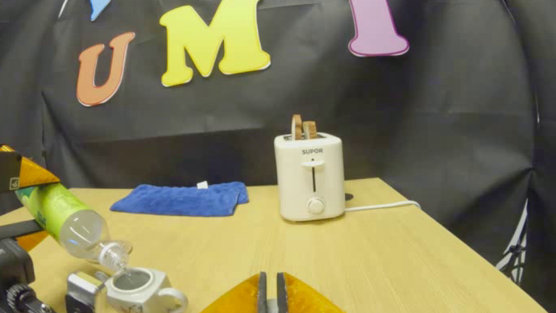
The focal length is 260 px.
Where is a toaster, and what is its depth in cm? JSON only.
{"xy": [310, 176], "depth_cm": 43.5}
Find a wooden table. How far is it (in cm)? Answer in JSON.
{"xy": [402, 269], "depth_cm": 25.9}
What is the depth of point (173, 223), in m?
0.484
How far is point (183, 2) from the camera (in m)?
0.647
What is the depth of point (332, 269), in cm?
29.0
